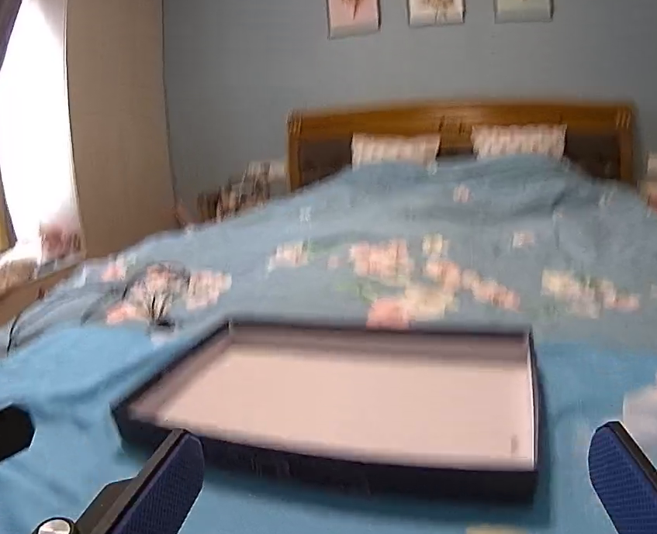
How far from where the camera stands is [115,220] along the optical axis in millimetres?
2629

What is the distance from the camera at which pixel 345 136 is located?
8.015 ft

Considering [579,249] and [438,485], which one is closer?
[438,485]

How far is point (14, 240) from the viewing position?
2.230 meters

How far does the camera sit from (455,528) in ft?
0.715

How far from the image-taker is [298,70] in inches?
99.92

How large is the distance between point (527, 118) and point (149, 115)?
2.232 metres

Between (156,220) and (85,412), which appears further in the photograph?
(156,220)

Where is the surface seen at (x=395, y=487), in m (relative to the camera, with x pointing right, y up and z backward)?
(0.036, -0.124, -0.245)

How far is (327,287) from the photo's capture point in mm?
745

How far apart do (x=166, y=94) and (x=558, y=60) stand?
2.386 metres

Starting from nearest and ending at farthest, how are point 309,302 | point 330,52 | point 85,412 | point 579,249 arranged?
1. point 85,412
2. point 309,302
3. point 579,249
4. point 330,52

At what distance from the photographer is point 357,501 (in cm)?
25.2

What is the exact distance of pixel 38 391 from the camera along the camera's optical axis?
408mm

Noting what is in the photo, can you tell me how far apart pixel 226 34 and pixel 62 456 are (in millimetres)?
2852

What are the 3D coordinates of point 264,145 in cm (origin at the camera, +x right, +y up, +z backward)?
(-38.5, 71.6, -274.3)

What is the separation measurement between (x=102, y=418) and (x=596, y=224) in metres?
1.337

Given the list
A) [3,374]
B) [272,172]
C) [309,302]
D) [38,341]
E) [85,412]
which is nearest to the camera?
[85,412]

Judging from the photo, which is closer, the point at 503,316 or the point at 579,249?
the point at 503,316

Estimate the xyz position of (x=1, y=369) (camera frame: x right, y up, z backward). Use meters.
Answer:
(-0.399, -0.112, -0.467)

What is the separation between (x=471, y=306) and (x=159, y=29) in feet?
9.822

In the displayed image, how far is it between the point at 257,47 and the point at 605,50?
1.905 metres

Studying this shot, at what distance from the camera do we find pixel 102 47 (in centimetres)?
237.7
